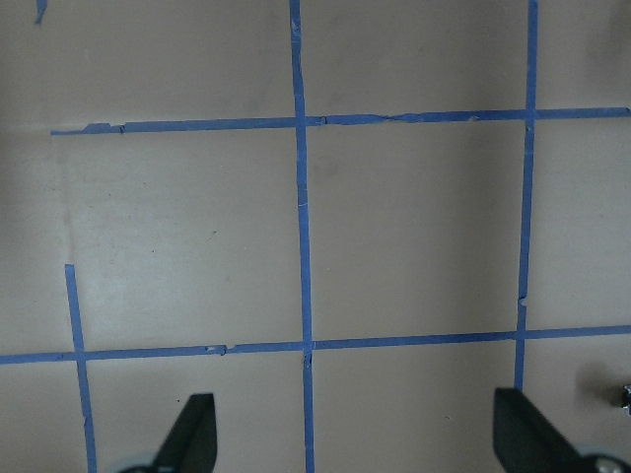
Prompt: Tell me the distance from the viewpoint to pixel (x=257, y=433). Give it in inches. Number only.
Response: 20.4

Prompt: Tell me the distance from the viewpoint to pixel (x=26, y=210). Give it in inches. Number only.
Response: 18.4

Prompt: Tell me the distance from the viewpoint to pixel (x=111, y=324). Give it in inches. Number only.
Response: 19.3

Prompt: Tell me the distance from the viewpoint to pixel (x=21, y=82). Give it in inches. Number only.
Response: 17.6

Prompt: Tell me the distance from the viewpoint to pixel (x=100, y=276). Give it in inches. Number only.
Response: 18.9

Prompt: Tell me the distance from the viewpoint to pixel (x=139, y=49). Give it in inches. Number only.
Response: 17.6

